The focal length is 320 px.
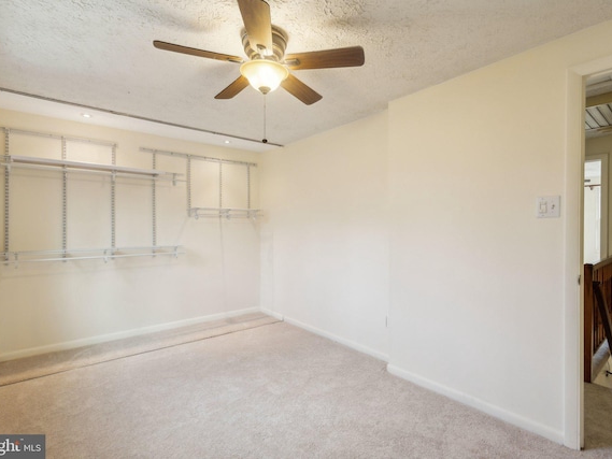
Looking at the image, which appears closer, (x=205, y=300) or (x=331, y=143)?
(x=331, y=143)

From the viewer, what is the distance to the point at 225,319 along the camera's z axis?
170 inches

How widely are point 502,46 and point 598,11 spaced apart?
435 mm

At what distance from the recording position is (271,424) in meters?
2.05

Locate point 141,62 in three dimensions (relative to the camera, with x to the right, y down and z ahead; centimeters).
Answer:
(-110, -112, 215)

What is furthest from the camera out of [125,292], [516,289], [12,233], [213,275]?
[213,275]

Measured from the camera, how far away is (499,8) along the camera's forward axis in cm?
155

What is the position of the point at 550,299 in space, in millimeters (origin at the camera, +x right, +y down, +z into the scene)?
(1463, 419, 1842)

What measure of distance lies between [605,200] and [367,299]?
322 centimetres

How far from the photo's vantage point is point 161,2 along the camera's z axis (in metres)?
1.57

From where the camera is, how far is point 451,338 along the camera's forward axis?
7.62 ft

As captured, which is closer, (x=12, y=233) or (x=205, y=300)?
(x=12, y=233)

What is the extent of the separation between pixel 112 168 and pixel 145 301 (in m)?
1.55

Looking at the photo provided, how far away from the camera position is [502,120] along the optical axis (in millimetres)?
2026

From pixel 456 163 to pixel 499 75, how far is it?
2.00ft

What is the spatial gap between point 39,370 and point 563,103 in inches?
174

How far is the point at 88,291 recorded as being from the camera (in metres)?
3.43

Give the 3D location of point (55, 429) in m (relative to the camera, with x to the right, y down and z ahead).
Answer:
(-1.56, 1.25, 2.02)

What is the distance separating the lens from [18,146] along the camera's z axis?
10.1 ft

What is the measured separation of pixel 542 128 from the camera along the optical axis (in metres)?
1.85

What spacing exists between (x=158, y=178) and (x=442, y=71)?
323 cm

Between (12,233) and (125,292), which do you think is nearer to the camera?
(12,233)

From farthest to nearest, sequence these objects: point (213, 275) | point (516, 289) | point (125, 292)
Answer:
point (213, 275) > point (125, 292) > point (516, 289)
